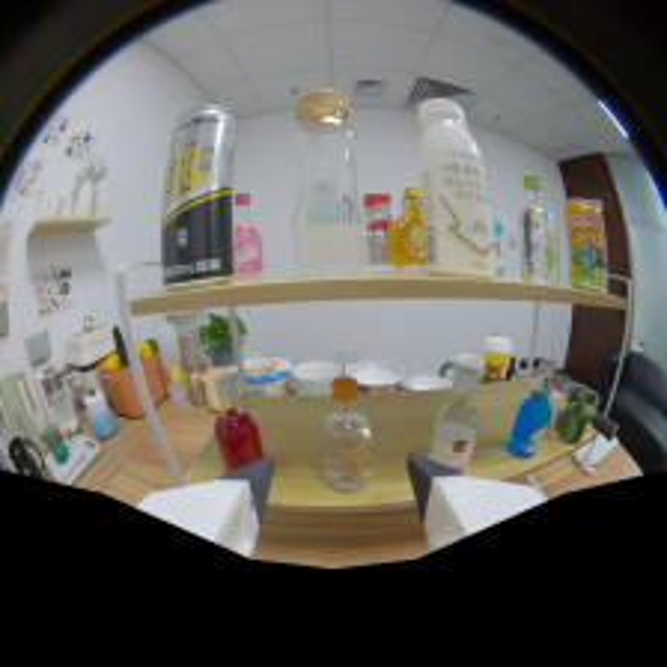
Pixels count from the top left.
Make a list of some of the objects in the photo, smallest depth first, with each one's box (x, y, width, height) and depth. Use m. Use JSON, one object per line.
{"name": "black and silver can", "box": [161, 104, 74, 185], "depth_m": 0.128}
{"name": "white yogurt bottle", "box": [417, 98, 77, 179], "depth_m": 0.135}
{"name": "clear glass bottle", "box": [518, 176, 30, 107], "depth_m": 0.144}
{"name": "glass bottle with gold cap", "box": [292, 89, 74, 188], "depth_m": 0.150}
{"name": "clear glass bottle", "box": [322, 375, 50, 116], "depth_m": 0.173}
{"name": "clear glass bottle", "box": [432, 366, 47, 104], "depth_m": 0.178}
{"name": "blue bottle", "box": [506, 360, 48, 99], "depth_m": 0.179}
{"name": "red liquid bottle", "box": [214, 375, 51, 95], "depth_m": 0.183}
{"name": "pink bottle", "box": [232, 194, 30, 83], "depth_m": 0.249}
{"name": "yellow liquid bottle", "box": [387, 188, 39, 83], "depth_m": 0.250}
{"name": "clear glass bottle", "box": [179, 334, 29, 71], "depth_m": 0.597}
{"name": "green potted plant", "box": [200, 313, 47, 53], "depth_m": 1.309}

